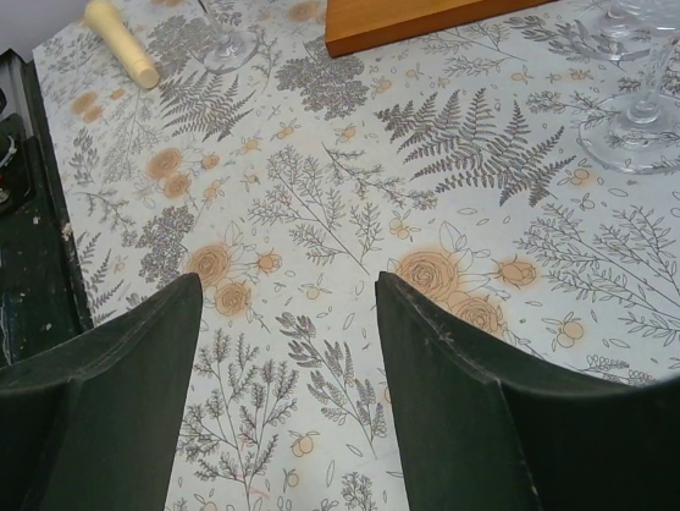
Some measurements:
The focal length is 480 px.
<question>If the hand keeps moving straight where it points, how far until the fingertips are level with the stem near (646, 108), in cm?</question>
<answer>16.9 centimetres.</answer>
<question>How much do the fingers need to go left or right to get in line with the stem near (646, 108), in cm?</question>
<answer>Around 22.5 centimetres to the right.</answer>
